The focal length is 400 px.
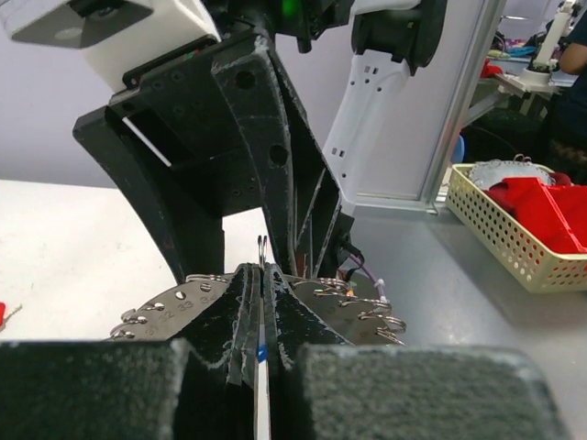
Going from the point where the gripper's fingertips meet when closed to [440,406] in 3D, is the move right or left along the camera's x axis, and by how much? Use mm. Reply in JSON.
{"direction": "right", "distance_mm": 23}

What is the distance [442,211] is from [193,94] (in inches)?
28.84

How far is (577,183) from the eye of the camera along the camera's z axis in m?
1.72

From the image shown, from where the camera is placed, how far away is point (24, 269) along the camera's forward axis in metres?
0.54

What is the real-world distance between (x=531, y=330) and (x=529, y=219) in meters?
0.18

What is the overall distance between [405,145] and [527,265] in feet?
0.97

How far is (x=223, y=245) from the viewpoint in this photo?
0.22m

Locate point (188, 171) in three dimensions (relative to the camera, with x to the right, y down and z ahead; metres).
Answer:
(-0.053, -0.024, 0.197)

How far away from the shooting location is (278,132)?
159 millimetres

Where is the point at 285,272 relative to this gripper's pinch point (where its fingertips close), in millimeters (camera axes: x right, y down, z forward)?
(8, 3, 22)

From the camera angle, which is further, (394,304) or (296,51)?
(296,51)

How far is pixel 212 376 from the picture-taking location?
0.04m

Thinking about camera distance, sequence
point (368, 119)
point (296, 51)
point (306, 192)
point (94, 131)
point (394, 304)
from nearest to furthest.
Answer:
1. point (94, 131)
2. point (306, 192)
3. point (368, 119)
4. point (394, 304)
5. point (296, 51)

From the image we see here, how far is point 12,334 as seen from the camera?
447 mm

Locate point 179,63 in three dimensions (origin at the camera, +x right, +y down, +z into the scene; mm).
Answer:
(-45, -62, 155)

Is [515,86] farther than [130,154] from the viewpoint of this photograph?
Yes

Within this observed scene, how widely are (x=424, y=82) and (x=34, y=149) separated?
2.521ft

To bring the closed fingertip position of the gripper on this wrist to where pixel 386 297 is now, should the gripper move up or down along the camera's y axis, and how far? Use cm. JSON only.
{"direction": "down", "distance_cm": 9.3}

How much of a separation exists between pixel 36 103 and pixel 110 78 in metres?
0.72

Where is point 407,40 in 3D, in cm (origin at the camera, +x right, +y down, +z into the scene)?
(12.9, -20.4, 46.1)

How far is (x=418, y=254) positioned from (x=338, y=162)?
0.940 feet

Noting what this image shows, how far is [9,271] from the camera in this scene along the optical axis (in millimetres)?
533

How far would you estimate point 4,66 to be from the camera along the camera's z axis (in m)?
0.69

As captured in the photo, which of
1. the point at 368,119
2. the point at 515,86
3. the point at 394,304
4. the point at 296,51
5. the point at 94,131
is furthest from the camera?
the point at 515,86

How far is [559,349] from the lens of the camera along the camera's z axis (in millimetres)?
544

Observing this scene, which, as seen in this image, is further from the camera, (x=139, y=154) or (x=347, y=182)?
(x=347, y=182)

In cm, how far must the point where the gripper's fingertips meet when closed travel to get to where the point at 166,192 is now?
6.7
